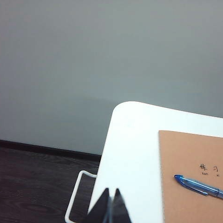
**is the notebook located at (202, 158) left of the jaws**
nope

